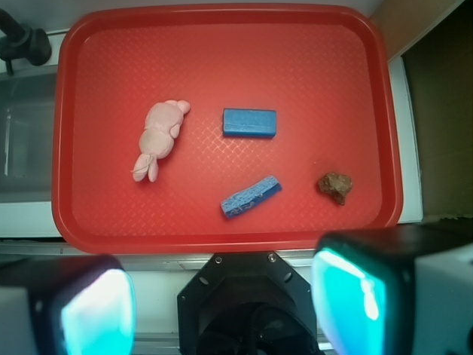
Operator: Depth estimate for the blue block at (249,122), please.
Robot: 299mm
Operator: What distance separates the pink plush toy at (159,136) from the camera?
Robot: 278mm
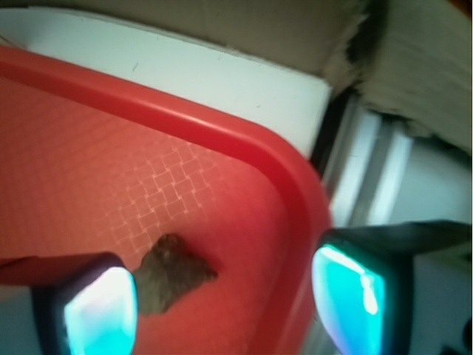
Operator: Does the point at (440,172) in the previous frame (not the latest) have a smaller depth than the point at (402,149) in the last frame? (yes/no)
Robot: no
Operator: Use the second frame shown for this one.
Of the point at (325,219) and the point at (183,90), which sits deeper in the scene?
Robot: the point at (183,90)
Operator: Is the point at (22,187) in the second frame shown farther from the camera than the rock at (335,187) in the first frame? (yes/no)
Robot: no
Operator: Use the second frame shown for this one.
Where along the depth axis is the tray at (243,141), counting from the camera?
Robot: 121mm
